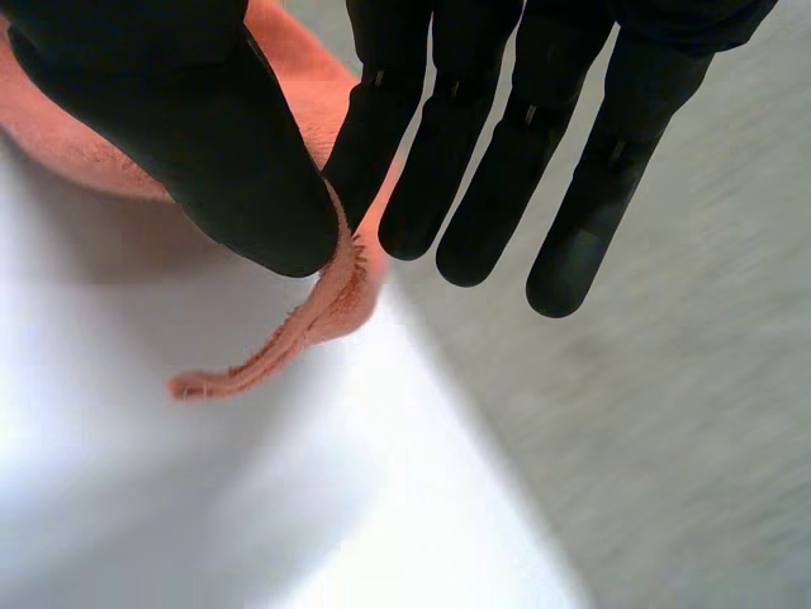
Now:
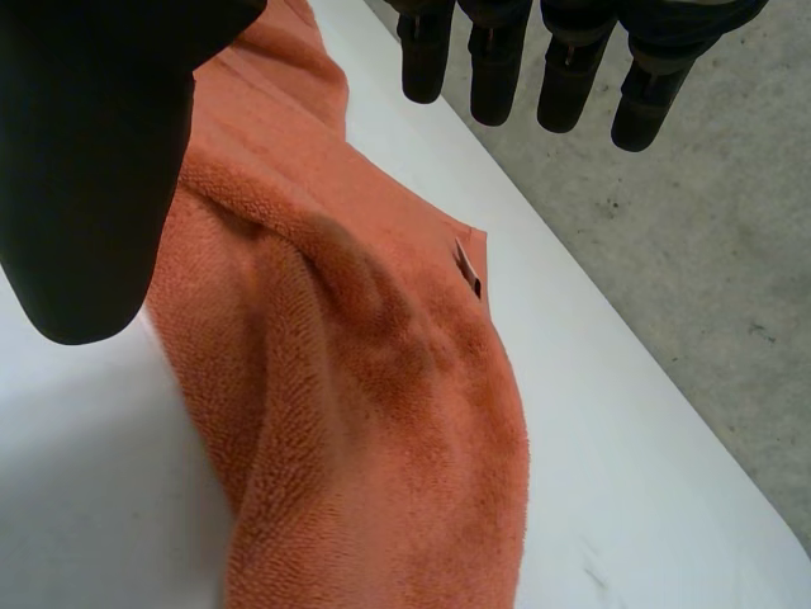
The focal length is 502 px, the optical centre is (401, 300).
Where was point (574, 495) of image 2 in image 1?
[299, 485]
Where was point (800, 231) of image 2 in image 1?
[594, 293]
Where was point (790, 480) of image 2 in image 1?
[582, 535]
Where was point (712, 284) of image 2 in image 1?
[525, 337]
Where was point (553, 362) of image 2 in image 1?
[333, 370]
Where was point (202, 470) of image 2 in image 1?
out of view
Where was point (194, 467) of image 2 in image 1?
out of view
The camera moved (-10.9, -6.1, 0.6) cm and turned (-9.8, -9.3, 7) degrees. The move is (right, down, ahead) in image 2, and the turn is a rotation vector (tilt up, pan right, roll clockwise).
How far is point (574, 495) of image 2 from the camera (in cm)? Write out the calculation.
Match in image 1: (299, 485)
Lens distortion: small
Without the rotation = (299, 485) rotated by (9.8, 9.3, -7) degrees = (401, 396)
Disparity in x = 401 - 574 = -173 px
Pixels from centre = 401 - 401 = 0 px
Depth = (focal length · move right - pixels from centre · move ahead) / disparity = (502 · (-10.9) - 0 · 0.6) / (-173) = (-5471.8 - 0) / (-173) = -5471.8 / (-173) = 31.6 cm
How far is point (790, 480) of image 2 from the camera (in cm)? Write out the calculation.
Match in image 1: (582, 535)
Lens distortion: small
Without the rotation = (582, 535) rotated by (9.8, 9.3, -7) degrees = (689, 422)
Disparity in x = 689 - 790 = -101 px
Pixels from centre = 689 - 401 = 288 px
Depth = (focal length · move right - pixels from centre · move ahead) / disparity = (502 · (-10.9) - 288 · 0.6) / (-101) = (-5471.8 - 172.8) / (-101) = -5644.6 / (-101) = 55.9 cm
